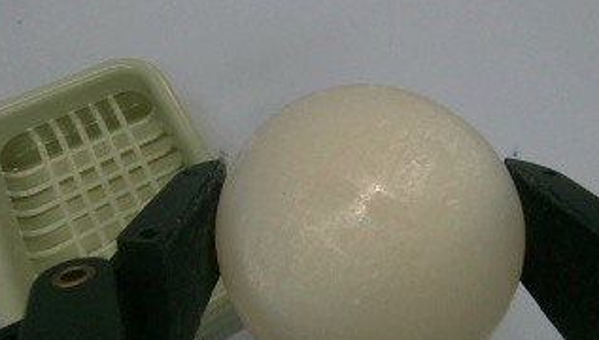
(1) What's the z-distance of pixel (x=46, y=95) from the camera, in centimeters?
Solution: ~17.8 centimeters.
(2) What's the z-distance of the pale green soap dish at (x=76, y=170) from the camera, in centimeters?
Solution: ~18.0 centimeters.
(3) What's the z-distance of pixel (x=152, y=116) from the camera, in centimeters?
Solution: ~19.1 centimeters.
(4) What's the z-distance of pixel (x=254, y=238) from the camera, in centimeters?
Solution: ~7.6 centimeters.
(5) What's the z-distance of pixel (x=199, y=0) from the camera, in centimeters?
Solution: ~25.3 centimeters.
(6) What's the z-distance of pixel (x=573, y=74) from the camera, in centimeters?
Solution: ~23.4 centimeters.
